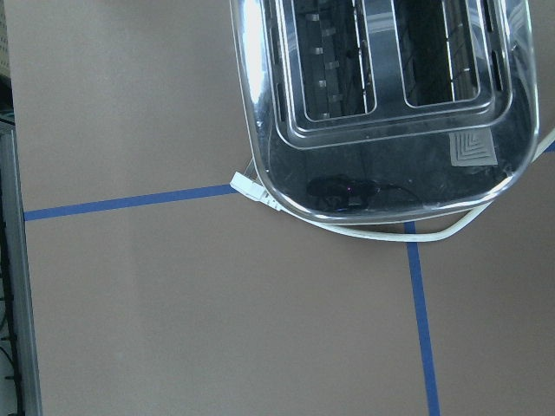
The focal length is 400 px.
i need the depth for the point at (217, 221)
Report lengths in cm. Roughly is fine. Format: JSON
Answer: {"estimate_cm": 42}
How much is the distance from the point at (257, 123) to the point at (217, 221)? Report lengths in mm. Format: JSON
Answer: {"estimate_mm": 208}
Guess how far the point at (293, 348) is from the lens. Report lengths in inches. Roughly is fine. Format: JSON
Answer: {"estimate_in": 16}
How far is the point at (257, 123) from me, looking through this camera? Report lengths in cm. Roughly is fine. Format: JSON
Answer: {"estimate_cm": 23}
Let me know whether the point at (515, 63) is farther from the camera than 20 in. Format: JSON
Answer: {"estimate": false}
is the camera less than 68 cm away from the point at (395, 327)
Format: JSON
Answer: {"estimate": true}
